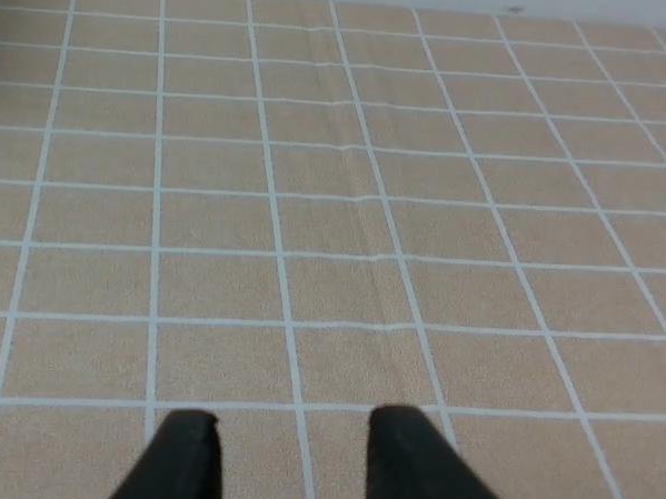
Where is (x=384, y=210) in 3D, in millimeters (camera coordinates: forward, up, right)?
(422, 16, 21)

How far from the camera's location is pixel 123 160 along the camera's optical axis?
42.1cm

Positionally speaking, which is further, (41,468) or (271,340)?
(271,340)

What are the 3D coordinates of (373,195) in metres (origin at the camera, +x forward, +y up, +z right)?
(0.430, 0.023, 0.017)

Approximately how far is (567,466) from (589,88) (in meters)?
0.270

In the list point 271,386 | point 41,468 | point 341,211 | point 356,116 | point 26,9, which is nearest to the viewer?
point 41,468

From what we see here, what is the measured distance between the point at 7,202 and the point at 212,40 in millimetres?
175

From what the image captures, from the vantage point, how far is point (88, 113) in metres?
0.446

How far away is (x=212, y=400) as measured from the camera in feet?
1.061

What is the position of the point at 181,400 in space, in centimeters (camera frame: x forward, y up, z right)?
(32.1, -4.8, -4.8)

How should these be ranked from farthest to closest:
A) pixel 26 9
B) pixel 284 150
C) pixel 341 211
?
pixel 26 9 → pixel 284 150 → pixel 341 211

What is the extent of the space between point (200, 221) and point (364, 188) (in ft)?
0.252

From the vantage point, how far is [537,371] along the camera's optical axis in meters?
0.359

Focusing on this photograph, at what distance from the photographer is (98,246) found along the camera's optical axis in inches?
14.73

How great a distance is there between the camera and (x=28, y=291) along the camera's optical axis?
34.9 centimetres

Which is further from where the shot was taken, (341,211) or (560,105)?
(560,105)

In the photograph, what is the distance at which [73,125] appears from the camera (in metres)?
0.438

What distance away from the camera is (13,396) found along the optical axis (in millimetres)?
311

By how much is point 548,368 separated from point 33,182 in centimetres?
21.1

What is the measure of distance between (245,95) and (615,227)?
180mm

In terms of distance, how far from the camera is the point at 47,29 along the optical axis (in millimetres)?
506

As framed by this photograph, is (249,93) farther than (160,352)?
Yes

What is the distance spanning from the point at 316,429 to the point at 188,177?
142 millimetres
